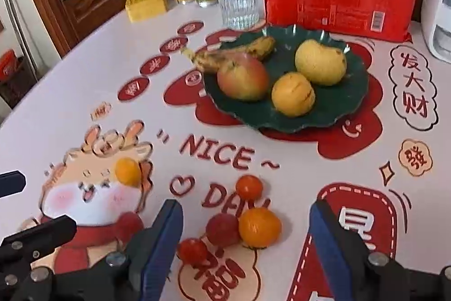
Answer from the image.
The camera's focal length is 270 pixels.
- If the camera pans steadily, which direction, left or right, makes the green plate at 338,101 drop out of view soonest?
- Left.
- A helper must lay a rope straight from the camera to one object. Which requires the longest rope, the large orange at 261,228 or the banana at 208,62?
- The banana.
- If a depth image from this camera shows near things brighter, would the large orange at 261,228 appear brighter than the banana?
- Yes.
